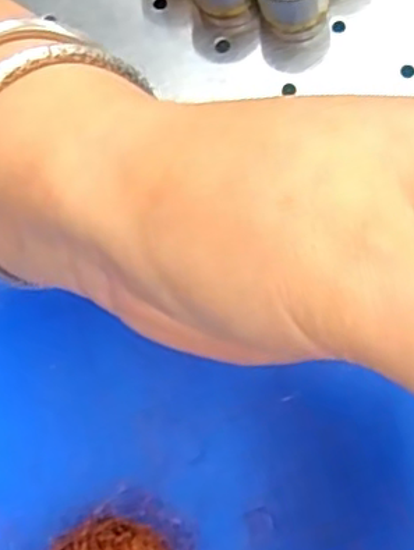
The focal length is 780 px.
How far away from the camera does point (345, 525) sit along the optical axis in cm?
22.4

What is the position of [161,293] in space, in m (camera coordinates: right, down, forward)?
(-0.008, 0.003, 0.148)

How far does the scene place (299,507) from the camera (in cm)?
22.7

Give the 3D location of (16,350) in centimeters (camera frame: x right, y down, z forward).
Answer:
(-5.7, 2.1, 25.5)

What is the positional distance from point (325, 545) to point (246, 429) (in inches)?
1.46

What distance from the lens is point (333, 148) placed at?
0.431 feet

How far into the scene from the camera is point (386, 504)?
22.2 centimetres

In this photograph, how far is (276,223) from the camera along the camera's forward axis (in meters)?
0.129

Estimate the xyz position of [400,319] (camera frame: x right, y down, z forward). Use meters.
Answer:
(0.031, 0.007, 0.123)

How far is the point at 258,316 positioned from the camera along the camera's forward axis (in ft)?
0.438

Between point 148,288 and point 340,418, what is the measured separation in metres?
0.098

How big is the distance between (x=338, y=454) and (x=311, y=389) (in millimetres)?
19

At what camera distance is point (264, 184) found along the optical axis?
0.428ft

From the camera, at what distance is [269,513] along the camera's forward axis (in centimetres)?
22.8

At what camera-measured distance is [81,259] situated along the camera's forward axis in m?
0.164

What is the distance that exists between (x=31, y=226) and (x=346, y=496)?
118 mm
